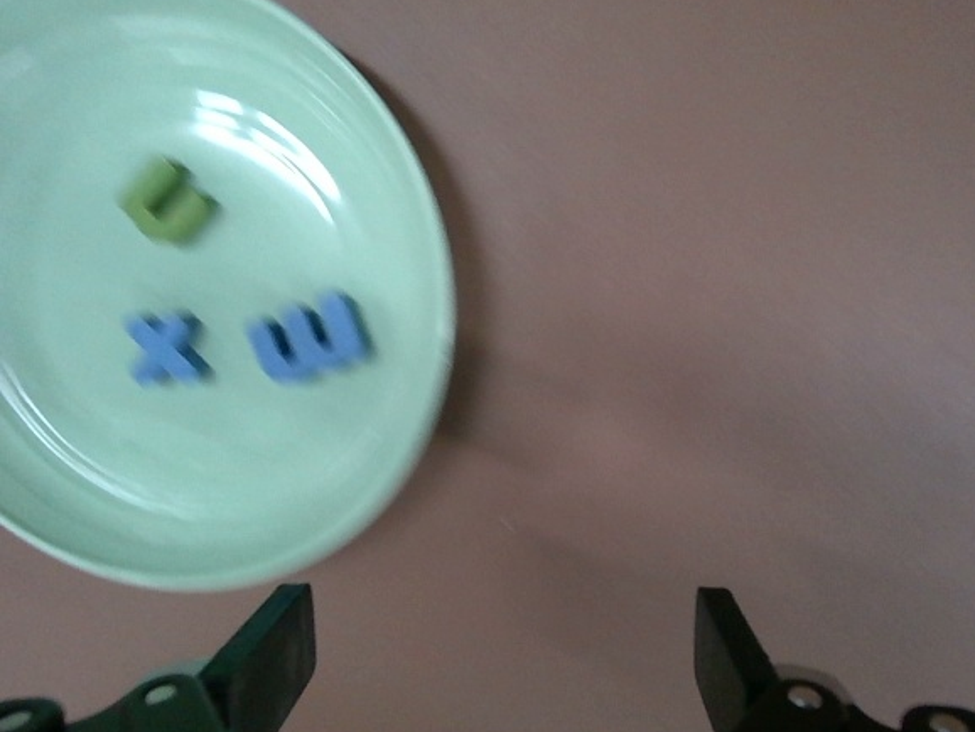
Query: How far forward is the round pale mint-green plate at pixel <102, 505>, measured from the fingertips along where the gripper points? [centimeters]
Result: About 7.4 cm, forward only.
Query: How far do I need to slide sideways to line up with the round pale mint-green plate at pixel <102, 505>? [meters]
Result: 0.152 m left to line up with the round pale mint-green plate at pixel <102, 505>.
